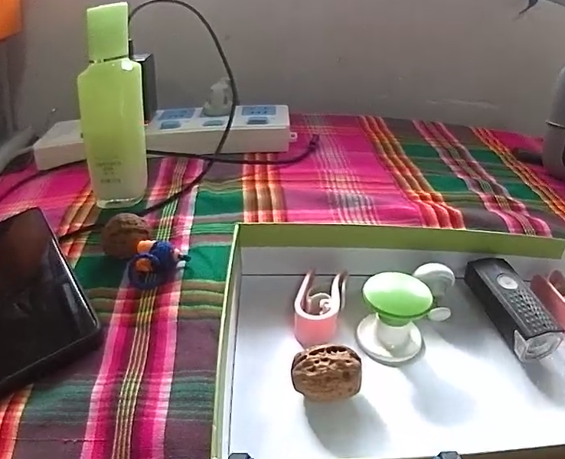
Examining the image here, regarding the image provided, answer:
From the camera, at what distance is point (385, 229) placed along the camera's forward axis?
258 mm

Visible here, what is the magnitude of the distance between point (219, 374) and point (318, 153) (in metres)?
0.310

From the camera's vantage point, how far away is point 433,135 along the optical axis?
514mm

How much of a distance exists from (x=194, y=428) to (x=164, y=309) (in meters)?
0.080

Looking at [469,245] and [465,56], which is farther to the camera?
[465,56]

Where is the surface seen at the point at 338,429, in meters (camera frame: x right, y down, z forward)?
(0.023, 0.083, 0.183)

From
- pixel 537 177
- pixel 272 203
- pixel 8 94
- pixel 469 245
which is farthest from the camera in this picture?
pixel 8 94

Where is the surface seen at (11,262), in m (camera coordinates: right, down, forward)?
(-0.177, 0.011, 0.272)

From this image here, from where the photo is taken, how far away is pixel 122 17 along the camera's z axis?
0.298m

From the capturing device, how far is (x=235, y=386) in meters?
0.201

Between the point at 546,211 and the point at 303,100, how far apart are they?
0.349 m

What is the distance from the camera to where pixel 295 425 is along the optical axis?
184 millimetres

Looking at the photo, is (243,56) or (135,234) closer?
(135,234)

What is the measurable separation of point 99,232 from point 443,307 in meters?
0.236

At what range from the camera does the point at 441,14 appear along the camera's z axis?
561mm

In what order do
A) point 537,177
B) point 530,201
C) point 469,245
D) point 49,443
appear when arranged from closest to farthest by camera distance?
1. point 49,443
2. point 469,245
3. point 530,201
4. point 537,177

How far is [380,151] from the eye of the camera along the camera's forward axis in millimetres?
455

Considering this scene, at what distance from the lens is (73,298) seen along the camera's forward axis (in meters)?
0.244

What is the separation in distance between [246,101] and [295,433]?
49.8 cm

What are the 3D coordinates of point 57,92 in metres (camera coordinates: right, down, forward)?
(-0.303, -0.200, 0.572)

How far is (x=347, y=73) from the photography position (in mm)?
598

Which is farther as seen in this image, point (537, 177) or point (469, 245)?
point (537, 177)

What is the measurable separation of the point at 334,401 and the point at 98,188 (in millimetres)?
246
